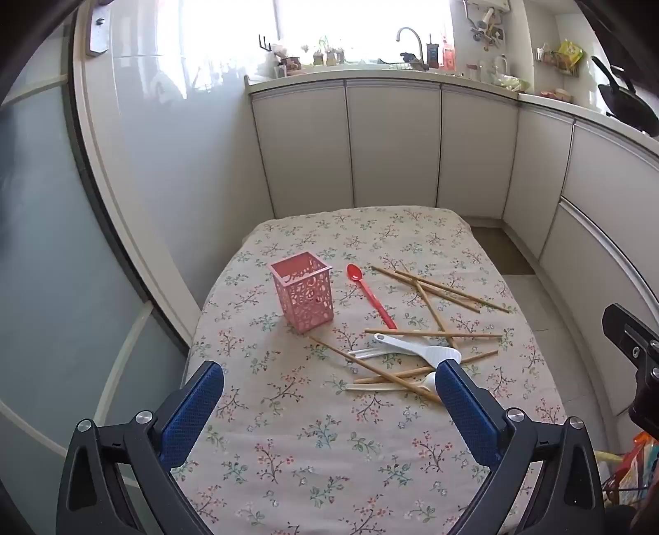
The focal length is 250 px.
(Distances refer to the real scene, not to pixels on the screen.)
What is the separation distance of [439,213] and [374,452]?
0.64 metres

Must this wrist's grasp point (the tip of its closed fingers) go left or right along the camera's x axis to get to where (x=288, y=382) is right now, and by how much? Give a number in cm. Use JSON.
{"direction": "left", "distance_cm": 6.1}

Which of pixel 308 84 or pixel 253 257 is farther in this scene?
pixel 308 84

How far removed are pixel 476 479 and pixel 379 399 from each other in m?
0.18

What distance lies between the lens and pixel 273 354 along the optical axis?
0.39 meters

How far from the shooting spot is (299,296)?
0.37 m

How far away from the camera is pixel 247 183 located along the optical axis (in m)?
0.91

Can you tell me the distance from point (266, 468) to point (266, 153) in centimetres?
115.3

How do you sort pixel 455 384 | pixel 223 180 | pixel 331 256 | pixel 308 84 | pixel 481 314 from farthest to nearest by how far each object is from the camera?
pixel 308 84
pixel 223 180
pixel 331 256
pixel 481 314
pixel 455 384

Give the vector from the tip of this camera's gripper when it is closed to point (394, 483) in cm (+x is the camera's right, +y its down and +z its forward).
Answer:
(7.7, 19.8, 10.1)

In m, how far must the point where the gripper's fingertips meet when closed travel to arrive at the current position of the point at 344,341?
0.27

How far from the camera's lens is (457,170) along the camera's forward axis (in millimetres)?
980

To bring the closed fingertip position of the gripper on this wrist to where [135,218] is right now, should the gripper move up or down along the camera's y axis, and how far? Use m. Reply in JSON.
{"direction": "up", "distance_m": 0.135}

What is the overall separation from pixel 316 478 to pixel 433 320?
307mm

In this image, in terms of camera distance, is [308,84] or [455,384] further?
[308,84]

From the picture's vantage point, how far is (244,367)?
1.213ft

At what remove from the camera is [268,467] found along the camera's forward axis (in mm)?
256

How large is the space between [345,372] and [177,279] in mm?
316

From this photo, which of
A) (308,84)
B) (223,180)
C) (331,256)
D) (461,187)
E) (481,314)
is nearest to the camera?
(481,314)

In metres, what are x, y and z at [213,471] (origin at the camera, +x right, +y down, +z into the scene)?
(-0.156, 0.242, 0.247)

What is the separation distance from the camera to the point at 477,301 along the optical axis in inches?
16.55

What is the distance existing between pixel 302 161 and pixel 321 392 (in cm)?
100.8

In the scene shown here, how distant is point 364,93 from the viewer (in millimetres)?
800

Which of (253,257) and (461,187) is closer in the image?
(253,257)

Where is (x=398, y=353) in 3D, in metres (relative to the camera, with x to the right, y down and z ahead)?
(0.102, 0.098, 0.369)

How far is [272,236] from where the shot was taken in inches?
25.77

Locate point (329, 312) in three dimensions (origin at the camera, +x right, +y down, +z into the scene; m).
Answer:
(-0.003, 0.040, 0.421)
